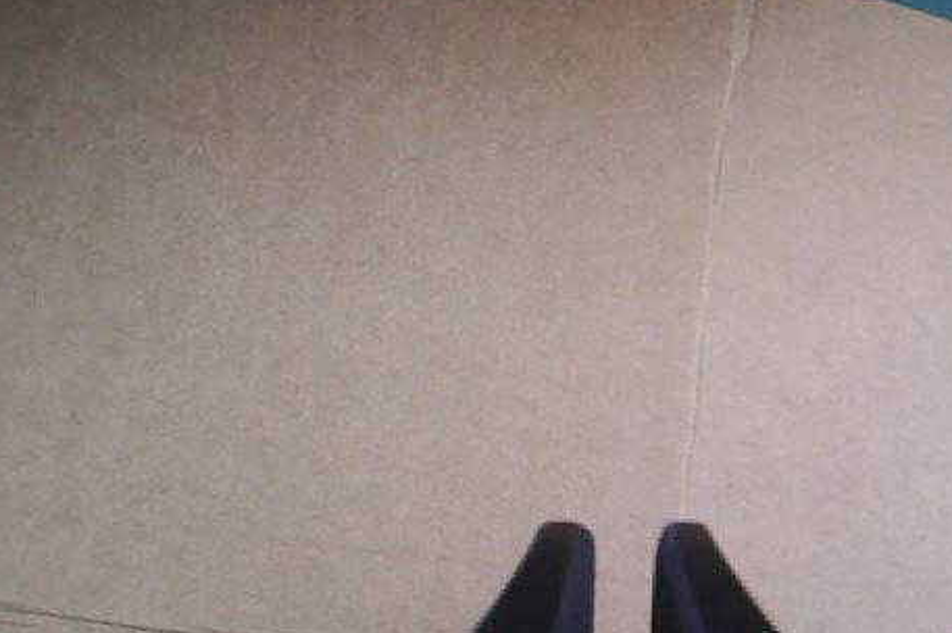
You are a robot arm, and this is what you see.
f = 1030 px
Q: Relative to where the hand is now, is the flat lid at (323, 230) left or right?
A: left
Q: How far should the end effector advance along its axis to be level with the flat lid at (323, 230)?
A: roughly 13.7 centimeters
